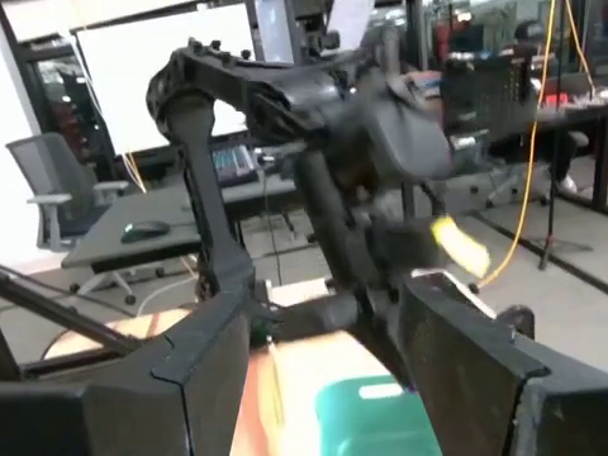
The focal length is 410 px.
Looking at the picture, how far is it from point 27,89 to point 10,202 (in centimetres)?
92.2

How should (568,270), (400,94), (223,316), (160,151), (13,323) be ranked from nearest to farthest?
(223,316), (400,94), (568,270), (13,323), (160,151)

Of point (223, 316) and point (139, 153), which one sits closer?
point (223, 316)

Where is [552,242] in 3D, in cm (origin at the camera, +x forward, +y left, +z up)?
(260.4, -156.6, -9.2)

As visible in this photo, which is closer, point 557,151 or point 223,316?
point 223,316

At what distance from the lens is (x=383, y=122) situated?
10.89 inches

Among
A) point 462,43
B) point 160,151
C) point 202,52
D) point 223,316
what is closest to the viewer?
point 223,316

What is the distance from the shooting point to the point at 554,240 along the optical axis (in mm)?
2617

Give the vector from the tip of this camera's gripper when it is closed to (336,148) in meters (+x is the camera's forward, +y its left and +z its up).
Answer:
(0.203, -0.017, 0.079)

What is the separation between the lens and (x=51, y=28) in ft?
9.81

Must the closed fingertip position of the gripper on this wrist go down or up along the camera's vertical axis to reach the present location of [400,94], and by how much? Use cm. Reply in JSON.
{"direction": "up", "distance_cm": 11.2}

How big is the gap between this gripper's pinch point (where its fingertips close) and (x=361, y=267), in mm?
220

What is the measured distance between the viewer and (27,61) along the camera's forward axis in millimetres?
3098

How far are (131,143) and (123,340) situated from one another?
2657 millimetres

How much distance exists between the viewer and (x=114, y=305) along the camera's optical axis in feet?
8.78

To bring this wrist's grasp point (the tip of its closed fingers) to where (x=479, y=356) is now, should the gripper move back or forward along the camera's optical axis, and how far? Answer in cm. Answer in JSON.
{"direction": "back", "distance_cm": 4.0}

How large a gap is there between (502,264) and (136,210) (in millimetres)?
2092

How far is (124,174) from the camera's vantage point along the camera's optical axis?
10.147ft

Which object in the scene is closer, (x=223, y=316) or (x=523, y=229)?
(x=223, y=316)

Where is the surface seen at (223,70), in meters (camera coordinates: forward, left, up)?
(0.412, 0.082, 0.161)

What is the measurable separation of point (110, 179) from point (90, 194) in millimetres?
508

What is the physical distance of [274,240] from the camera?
336.1cm

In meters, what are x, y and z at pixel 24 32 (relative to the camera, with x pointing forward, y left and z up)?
(2.988, 2.114, 1.481)

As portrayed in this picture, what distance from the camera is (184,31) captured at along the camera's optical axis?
2.83 m

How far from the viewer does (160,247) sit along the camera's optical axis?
1011 millimetres

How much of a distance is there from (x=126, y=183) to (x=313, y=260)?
1.52 metres

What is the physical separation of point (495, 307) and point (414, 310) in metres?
2.23
